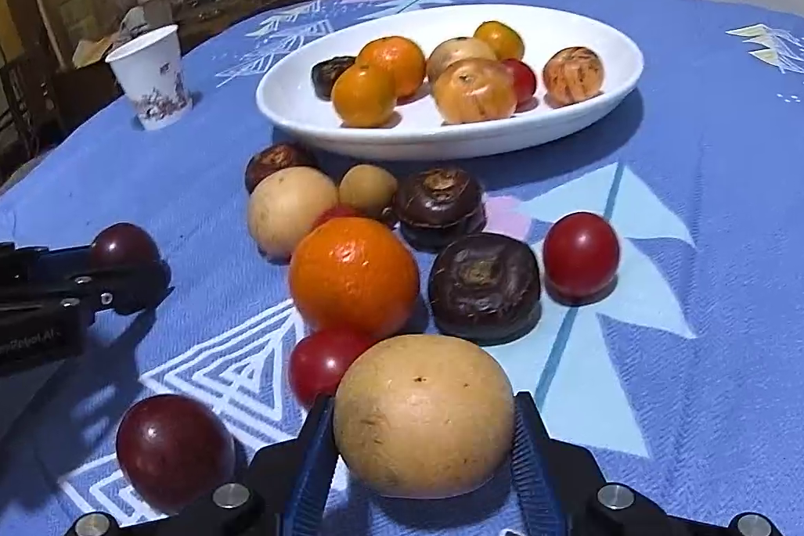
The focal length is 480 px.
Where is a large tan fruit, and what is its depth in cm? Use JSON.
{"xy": [423, 423], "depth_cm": 10.4}
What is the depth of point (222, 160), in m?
0.30
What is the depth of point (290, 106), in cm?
30.2
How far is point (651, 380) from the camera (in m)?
0.15
